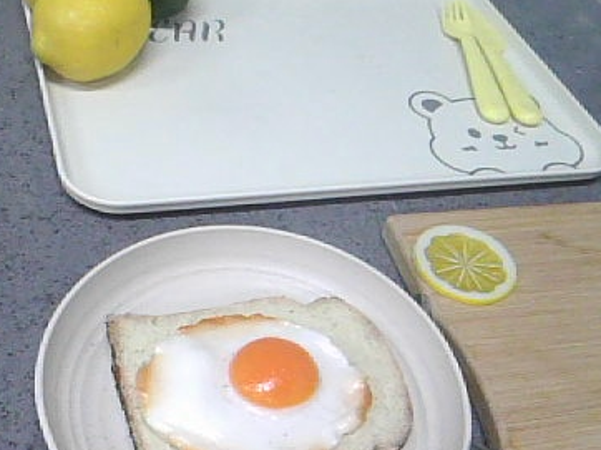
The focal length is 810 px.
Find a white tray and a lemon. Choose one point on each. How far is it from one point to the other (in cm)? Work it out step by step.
White tray: pixel (299, 85), depth ≈ 58.6 cm
Lemon: pixel (465, 264), depth ≈ 46.1 cm
Gap across the image ≈ 16.1 cm
Depth gap = 58.6 - 46.1 = 12.5 cm
Total distance = √(gap across the image² + depth gap²) = √(16.1² + 12.5²) = 20.4 cm
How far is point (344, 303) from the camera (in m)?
0.419
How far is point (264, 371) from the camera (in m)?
0.371
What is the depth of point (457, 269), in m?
0.460
